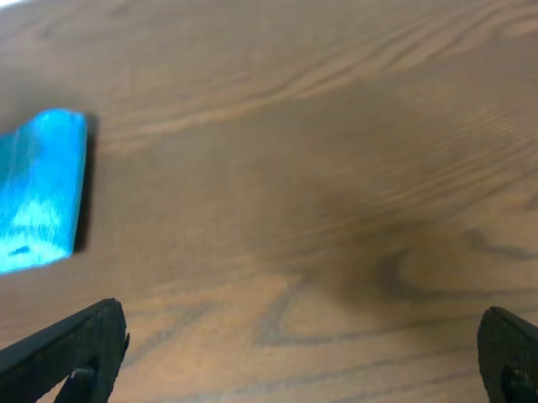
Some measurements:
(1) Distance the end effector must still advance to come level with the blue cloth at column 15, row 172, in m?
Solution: 0.245 m
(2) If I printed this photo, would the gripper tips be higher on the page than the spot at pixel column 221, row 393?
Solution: yes
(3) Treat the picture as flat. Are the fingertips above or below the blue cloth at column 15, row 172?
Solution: below
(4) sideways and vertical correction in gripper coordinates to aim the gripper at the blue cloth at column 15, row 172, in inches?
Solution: 10.6 in to the left; 1.8 in down
